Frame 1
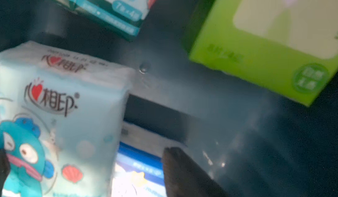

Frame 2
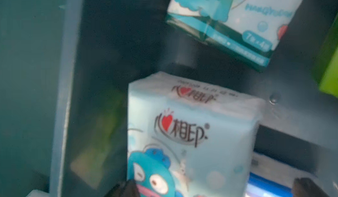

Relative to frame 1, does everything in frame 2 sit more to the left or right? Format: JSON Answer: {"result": "right"}
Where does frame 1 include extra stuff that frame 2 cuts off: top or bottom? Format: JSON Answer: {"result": "bottom"}
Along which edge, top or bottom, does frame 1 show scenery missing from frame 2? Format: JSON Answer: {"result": "bottom"}
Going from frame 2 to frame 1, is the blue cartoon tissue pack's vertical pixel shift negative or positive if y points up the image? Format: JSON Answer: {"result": "positive"}
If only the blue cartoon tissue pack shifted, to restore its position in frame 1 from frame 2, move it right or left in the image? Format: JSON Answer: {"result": "left"}
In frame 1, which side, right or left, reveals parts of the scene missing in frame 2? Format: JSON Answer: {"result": "right"}
